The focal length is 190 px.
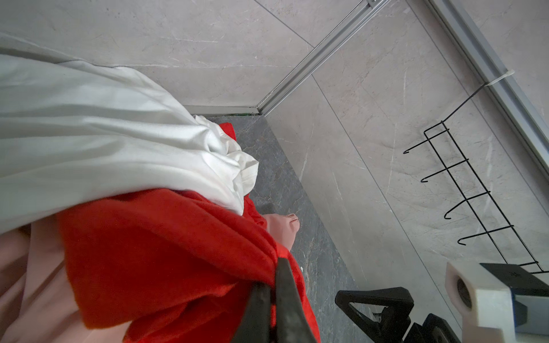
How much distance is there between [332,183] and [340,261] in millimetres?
216

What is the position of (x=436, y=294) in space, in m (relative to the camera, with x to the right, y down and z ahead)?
(0.440, 0.336, 0.522)

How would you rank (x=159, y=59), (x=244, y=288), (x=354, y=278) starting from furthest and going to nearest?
(x=354, y=278), (x=159, y=59), (x=244, y=288)

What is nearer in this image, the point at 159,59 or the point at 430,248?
the point at 159,59

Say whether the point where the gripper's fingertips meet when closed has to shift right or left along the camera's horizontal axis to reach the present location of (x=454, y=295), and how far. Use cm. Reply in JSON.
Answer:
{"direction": "right", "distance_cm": 14.4}

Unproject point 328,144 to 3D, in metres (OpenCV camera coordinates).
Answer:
(0.169, -0.054, 0.592)

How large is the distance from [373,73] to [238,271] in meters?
0.558

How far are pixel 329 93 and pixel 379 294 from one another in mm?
480

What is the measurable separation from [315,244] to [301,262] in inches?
3.40

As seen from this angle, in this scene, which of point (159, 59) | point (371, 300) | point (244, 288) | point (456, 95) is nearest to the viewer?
point (244, 288)

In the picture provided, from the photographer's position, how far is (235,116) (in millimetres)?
503

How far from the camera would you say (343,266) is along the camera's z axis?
564 mm

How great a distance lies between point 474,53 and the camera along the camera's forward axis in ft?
1.247

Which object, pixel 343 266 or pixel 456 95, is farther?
pixel 343 266

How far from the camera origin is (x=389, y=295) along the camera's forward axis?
0.684 feet

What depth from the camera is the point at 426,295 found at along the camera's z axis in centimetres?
53.5

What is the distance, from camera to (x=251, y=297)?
7.2 cm

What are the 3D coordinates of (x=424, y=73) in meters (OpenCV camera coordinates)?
(0.348, -0.193, 0.445)

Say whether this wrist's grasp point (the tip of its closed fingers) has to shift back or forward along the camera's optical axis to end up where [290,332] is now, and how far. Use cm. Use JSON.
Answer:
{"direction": "back", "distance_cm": 3.8}

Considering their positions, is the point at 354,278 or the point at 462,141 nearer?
the point at 462,141

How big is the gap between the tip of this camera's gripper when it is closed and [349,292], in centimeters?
17.2

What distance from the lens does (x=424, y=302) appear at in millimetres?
543

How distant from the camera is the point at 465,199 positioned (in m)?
0.438

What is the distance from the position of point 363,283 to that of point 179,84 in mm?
734

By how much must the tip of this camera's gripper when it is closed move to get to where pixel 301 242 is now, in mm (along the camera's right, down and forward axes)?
(68, 132, 380)

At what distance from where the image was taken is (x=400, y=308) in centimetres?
20.4

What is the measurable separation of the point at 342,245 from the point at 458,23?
591 millimetres
